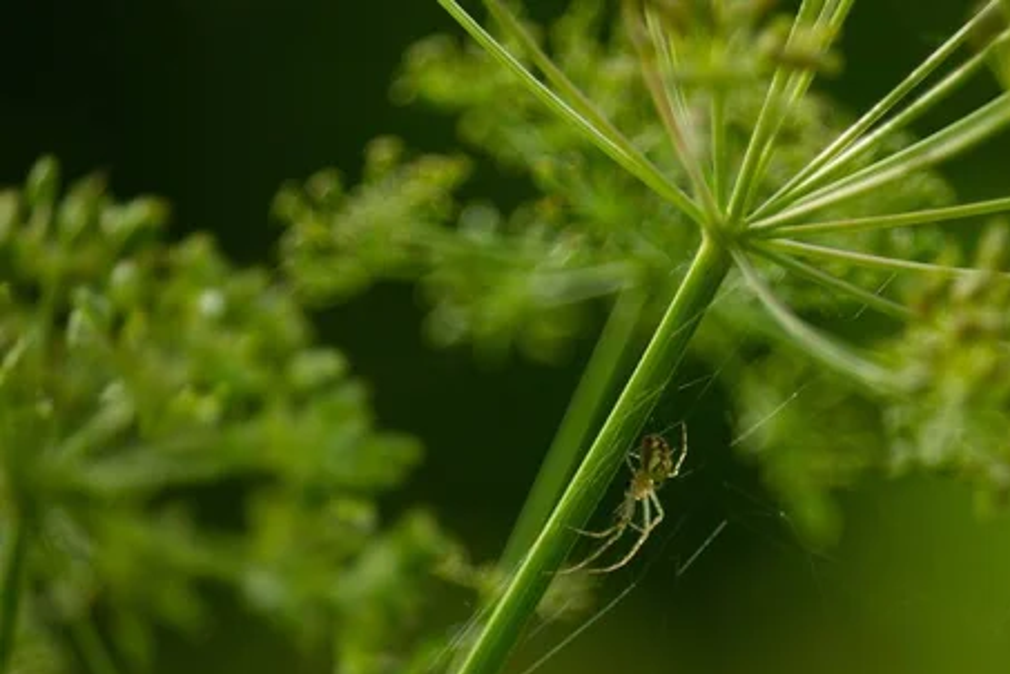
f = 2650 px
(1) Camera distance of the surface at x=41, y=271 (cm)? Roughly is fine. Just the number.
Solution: 25
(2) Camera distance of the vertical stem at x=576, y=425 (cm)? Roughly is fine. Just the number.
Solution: 29
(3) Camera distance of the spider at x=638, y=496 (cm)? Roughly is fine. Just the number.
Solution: 23
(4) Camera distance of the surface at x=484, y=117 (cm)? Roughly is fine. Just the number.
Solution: 31
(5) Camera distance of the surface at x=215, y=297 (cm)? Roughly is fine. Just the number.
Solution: 26
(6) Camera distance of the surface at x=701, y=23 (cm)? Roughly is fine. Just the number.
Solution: 19
